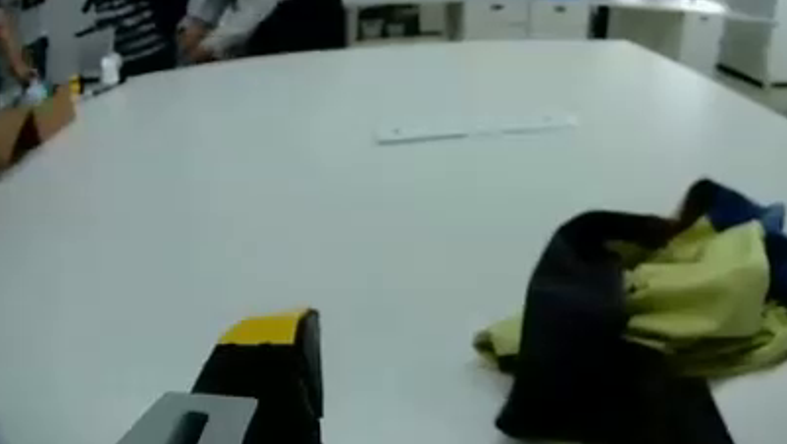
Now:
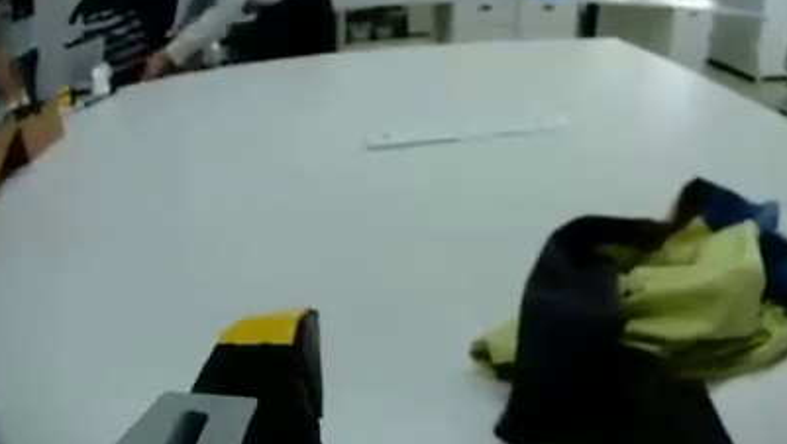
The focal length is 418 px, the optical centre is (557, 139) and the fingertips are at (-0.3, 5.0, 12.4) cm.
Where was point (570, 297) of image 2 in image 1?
[577, 291]
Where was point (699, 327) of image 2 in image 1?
[703, 324]
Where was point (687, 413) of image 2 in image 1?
[690, 410]
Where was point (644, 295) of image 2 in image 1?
[648, 292]
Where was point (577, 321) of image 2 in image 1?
[583, 315]
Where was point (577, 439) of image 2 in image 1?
[580, 433]
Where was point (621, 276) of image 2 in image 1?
[626, 272]
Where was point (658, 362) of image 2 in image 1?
[662, 358]
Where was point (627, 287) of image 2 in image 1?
[632, 283]
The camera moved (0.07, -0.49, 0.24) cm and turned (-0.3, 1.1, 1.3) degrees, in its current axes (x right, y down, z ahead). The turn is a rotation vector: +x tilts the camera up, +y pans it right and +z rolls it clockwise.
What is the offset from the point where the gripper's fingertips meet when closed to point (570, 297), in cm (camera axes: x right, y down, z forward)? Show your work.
In image 1: (577, 291)
Lens distortion: too large to triangulate
Estimated depth ≈ 21.6 cm
Right of the camera ≈ 0.7 cm
Down from the camera ≈ 8.6 cm
Offset = (right, down, depth) − fingertips = (0.7, 8.6, 21.6) − (-0.3, 5.0, 12.4) = (1.0, 3.6, 9.2) cm
Between the fingers? no
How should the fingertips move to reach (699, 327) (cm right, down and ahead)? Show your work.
In image 1: (703, 324)
Lens distortion: too large to triangulate
Estimated depth ≈ 22.7 cm
Right of the camera ≈ 8.7 cm
Down from the camera ≈ 11.5 cm
Offset = (right, down, depth) − fingertips = (8.7, 11.5, 22.7) − (-0.3, 5.0, 12.4) = (9.0, 6.5, 10.3) cm
Between the fingers? no
